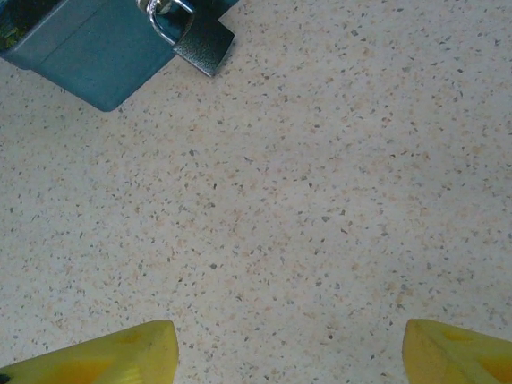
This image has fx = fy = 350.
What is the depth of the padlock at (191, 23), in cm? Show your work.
True size ≈ 3.0 cm
Edge pixels: (173, 49), (202, 9)
Size in the image = √((202 − 173)² + (49 − 9)²) = 49 px
Distance from the camera = focal length × true size / size in the image = 350 × 3.0 / 49 = 21.4 cm
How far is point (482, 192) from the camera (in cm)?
17.1
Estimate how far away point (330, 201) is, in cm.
19.2
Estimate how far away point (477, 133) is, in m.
0.177
